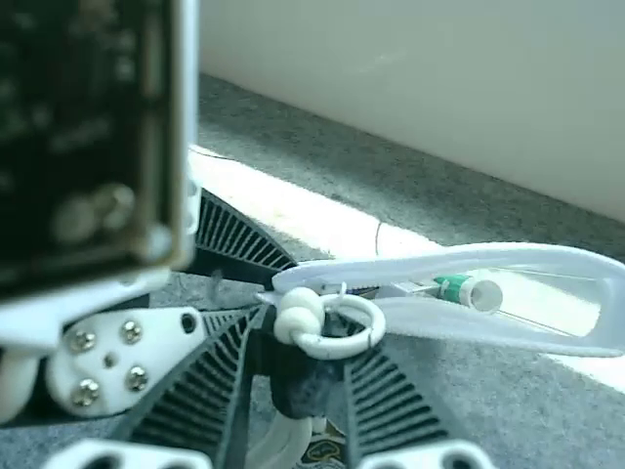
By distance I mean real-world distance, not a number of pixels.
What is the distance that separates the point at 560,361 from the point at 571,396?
2.8cm

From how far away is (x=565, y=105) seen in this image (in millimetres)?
424

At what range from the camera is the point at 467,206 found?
44.7cm

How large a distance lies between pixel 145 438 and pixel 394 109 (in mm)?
472

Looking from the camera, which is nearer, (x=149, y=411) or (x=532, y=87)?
(x=149, y=411)

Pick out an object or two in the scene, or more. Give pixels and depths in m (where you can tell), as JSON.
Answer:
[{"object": "pale wall", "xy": [439, 88], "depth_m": 0.464}, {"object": "green-and-white pen", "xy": [468, 289]}]

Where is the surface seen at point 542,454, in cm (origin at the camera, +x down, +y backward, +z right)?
(13.4, -27.0, 13.4)

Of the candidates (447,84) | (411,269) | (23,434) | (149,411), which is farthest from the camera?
(447,84)

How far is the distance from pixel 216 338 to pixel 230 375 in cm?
1.2

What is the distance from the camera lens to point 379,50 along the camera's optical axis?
468mm

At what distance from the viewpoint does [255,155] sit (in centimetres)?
45.9

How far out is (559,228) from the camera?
0.445 meters

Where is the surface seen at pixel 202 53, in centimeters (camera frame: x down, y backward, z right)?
(-23.3, -56.6, -15.5)

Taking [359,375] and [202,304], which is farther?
[202,304]

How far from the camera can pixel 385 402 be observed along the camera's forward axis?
0.290 feet

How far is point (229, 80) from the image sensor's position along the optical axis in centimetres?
57.2

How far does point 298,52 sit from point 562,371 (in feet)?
1.363

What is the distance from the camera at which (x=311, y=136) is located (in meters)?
0.504
